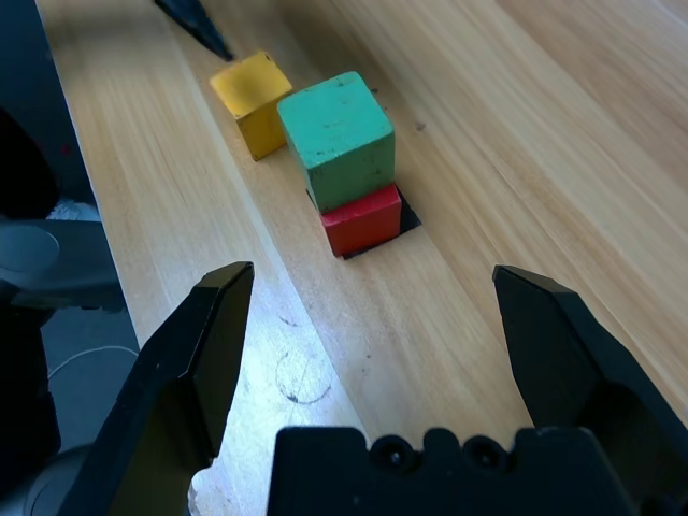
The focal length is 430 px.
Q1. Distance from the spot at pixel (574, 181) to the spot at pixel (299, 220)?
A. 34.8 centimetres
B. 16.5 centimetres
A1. B. 16.5 centimetres

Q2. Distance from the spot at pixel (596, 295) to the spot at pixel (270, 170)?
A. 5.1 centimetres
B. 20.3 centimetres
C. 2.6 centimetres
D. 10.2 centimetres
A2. B. 20.3 centimetres

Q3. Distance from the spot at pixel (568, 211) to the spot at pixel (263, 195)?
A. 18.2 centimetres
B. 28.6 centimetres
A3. A. 18.2 centimetres

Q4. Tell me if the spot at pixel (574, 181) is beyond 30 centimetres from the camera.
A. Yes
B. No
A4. B. No

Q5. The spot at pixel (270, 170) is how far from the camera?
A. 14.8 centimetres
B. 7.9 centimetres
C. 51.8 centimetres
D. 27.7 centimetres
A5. D. 27.7 centimetres

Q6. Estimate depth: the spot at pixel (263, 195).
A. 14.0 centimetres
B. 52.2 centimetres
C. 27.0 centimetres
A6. C. 27.0 centimetres

